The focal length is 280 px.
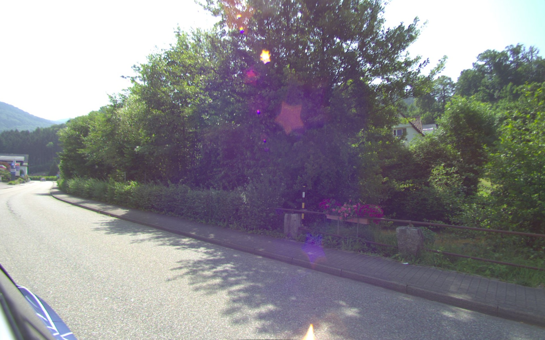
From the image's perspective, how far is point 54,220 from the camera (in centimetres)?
1004

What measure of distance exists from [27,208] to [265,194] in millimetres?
13811

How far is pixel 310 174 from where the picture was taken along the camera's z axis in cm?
839

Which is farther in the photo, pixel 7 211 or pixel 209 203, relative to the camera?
pixel 7 211

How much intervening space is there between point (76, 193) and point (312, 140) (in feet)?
76.1

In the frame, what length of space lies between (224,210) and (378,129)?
284 inches

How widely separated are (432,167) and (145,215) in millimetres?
17388

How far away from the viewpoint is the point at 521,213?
19.7 feet

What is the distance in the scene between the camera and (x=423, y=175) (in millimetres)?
18808

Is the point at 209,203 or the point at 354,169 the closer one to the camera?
the point at 209,203

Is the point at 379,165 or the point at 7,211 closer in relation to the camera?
the point at 379,165

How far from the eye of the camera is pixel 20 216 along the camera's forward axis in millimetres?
11218

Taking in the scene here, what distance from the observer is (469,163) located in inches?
682

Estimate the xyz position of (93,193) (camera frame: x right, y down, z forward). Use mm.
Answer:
(-12046, 1674, 19494)

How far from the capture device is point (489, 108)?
17.2 metres

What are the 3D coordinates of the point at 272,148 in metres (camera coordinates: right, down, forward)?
(0.14, -0.65, 9.29)

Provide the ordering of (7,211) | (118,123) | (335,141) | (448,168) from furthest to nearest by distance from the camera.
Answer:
(118,123) → (448,168) → (7,211) → (335,141)

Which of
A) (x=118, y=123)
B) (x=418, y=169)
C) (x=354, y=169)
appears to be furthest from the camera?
(x=118, y=123)

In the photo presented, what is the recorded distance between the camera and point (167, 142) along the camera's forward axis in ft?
48.6

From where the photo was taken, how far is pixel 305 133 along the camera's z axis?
359 inches

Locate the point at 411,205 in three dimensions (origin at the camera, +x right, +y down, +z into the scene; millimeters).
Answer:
(8779, 2188, 17326)

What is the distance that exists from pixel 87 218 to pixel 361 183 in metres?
10.1

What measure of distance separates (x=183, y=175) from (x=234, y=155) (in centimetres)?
409
